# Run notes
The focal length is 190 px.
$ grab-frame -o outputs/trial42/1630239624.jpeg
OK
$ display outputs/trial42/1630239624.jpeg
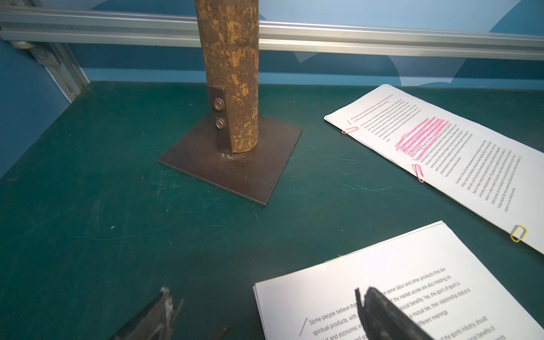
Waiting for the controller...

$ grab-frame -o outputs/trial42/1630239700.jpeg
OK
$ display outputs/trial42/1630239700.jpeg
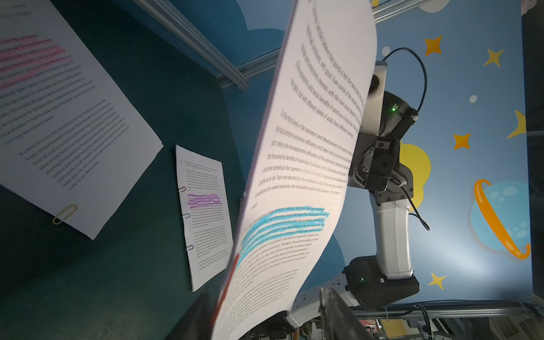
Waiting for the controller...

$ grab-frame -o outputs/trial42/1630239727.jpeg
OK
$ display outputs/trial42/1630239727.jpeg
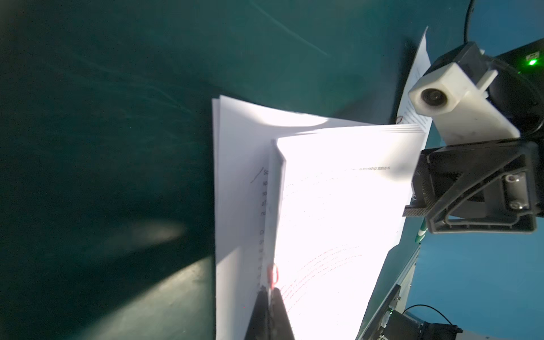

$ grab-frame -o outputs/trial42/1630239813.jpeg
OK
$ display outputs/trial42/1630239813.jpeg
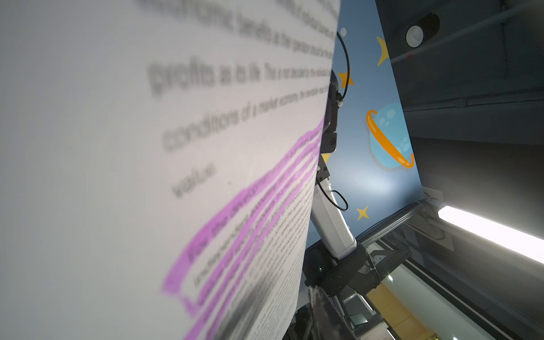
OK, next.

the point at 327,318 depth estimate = 7.2 cm.
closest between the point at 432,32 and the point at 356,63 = The point at 356,63.
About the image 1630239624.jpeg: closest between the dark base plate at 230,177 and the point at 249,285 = The point at 249,285.
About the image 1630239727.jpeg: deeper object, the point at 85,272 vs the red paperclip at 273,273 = The red paperclip at 273,273.
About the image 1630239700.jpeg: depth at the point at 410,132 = 65.5 cm.
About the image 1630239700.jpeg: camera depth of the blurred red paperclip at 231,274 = 7.8 cm.
